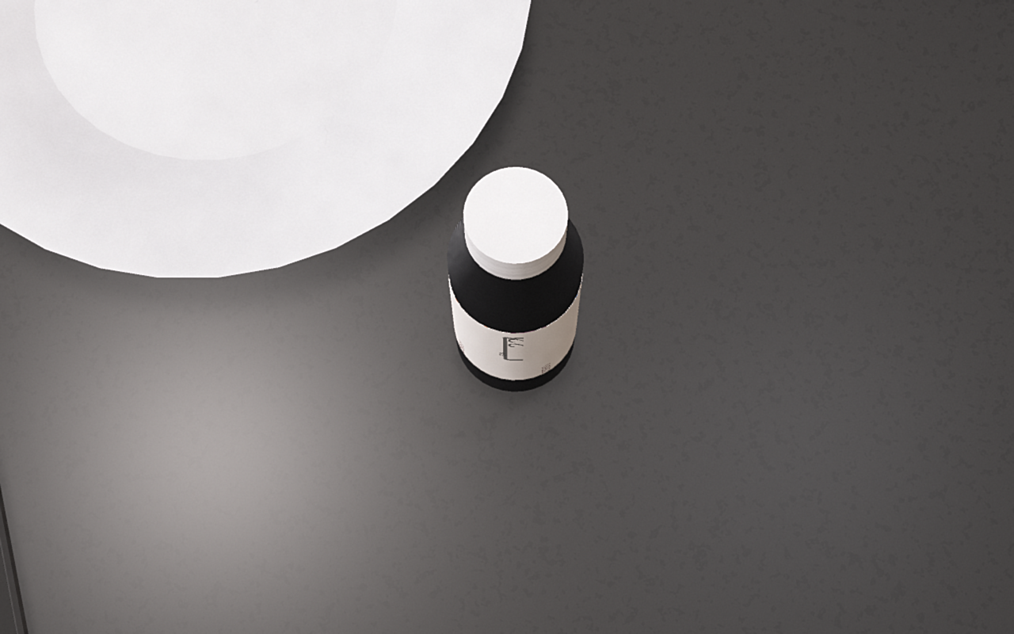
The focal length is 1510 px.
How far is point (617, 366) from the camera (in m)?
0.535
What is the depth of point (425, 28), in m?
0.569
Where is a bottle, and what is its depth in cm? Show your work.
Position in the image: (515, 280)
Edges: (449, 279), (581, 279)
Span in pixels = 581 - 449 = 132 px
Actual span ≈ 4.0 cm
Depth = focal length * actual span / span in pixels = 1510 * 4.0 / 132 = 45.8 cm
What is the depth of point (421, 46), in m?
0.567
